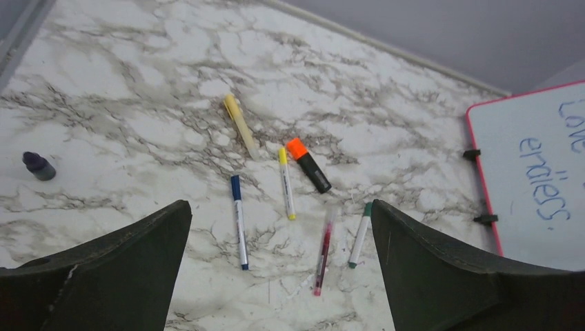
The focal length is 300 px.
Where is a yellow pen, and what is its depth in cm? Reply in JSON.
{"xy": [230, 103], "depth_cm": 49.0}
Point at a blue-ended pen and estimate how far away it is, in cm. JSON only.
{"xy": [236, 193], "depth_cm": 44.9}
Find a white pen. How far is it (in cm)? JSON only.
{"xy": [285, 176], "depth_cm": 49.3}
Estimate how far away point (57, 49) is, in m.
0.439
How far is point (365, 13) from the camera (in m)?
0.689
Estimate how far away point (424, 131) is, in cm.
67.5
